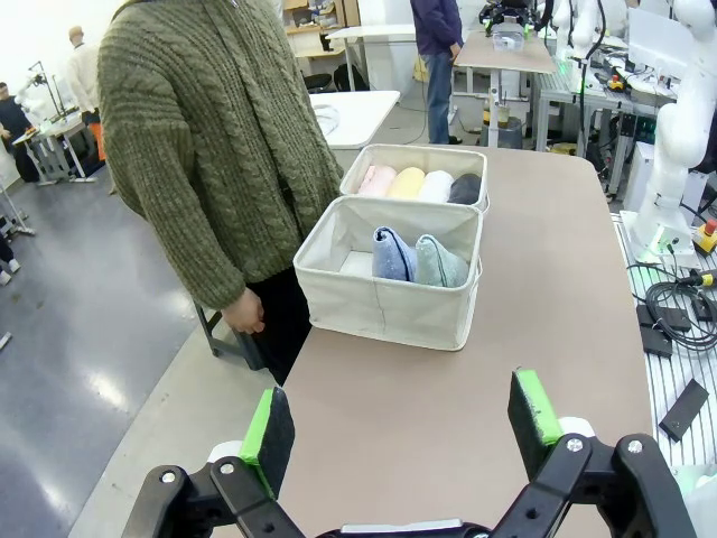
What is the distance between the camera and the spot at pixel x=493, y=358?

62.2 centimeters

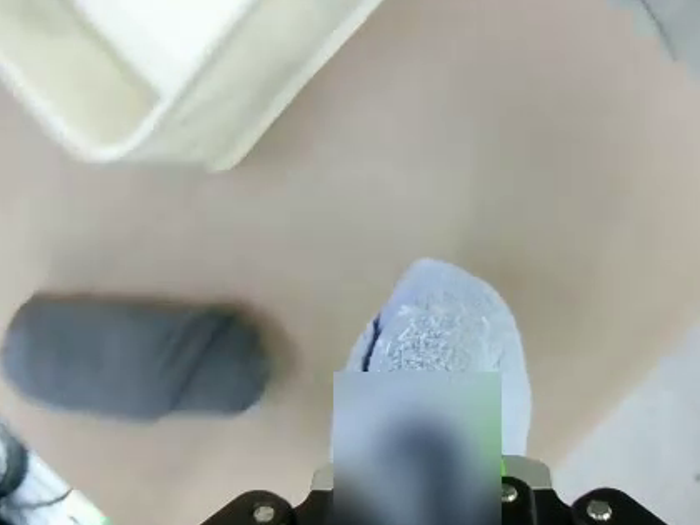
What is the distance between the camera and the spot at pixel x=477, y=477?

9.5 centimeters

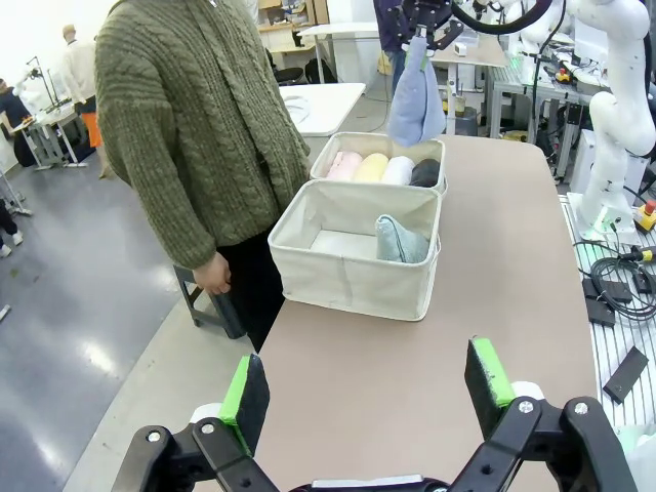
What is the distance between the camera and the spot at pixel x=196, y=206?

70.1 centimeters

